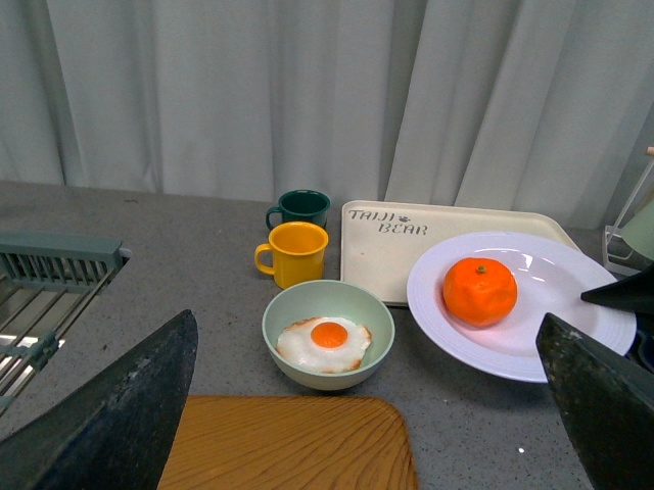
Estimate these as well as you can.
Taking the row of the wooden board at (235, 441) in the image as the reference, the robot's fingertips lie above it.
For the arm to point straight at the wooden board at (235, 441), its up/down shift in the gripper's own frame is 24.6 centimetres down.
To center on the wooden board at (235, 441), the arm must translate left.
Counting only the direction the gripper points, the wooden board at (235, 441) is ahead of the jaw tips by 13.9 centimetres.
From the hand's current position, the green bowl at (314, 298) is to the left.
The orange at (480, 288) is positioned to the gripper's right.
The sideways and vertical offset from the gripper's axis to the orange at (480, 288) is 15.4 centimetres right and 18.3 centimetres down.
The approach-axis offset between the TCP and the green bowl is 29.7 centimetres.
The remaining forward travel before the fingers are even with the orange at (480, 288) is 27.4 centimetres.
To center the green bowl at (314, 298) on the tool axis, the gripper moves 2.4 centimetres left and 21.3 centimetres down.
